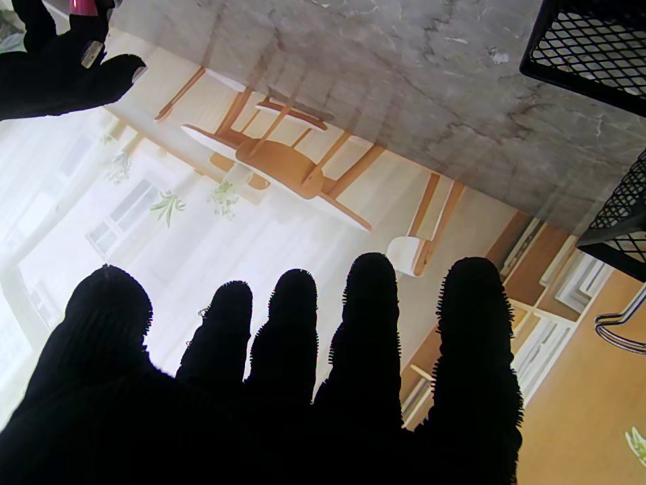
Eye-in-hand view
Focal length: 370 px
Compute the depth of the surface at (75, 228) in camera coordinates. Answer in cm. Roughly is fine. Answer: 62 cm
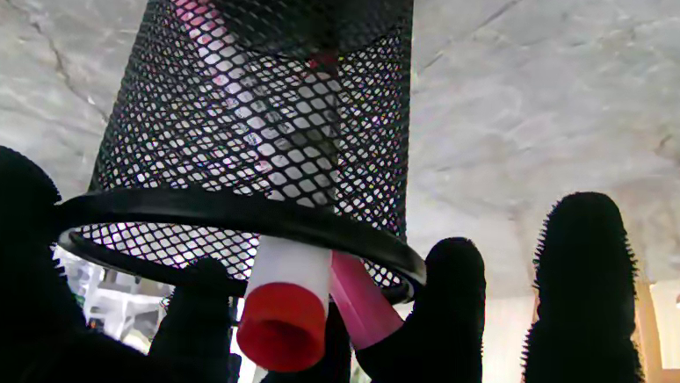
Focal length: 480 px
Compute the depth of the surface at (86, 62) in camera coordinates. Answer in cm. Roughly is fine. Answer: 21 cm
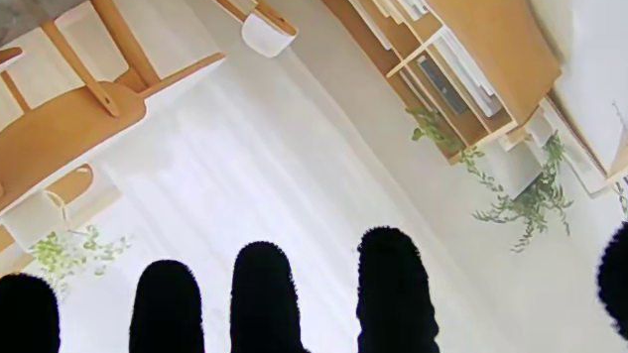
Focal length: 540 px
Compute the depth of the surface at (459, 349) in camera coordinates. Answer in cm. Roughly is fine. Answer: 53 cm
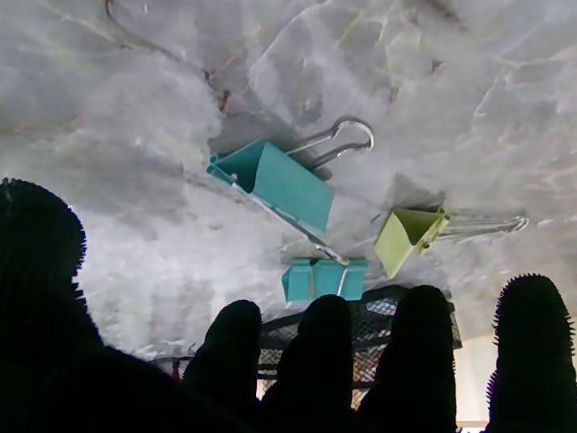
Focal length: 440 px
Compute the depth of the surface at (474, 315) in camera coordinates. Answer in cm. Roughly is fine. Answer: 47 cm
